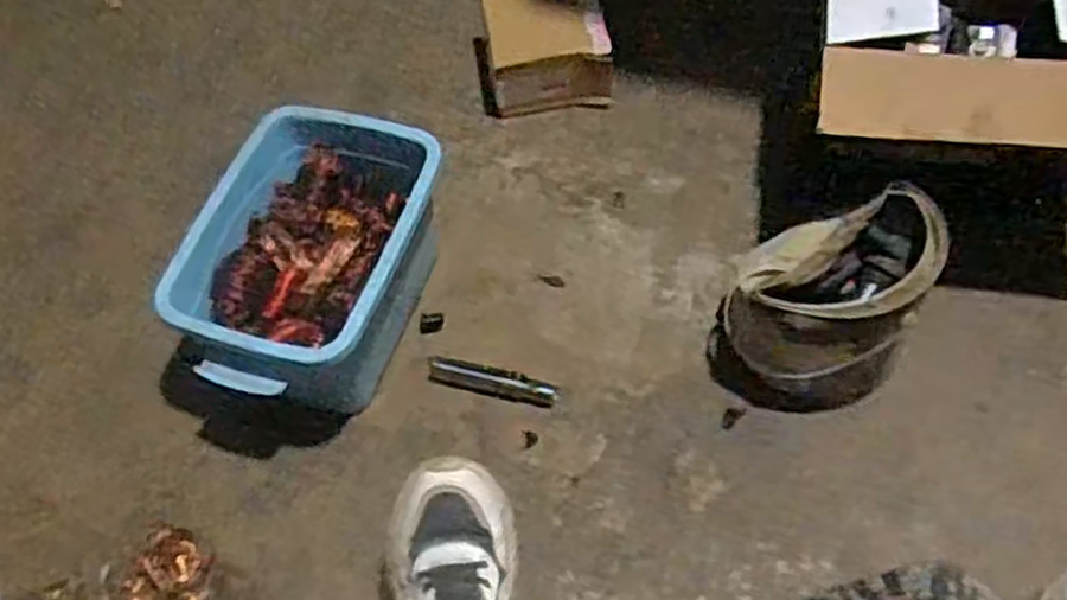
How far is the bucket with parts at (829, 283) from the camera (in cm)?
79.6
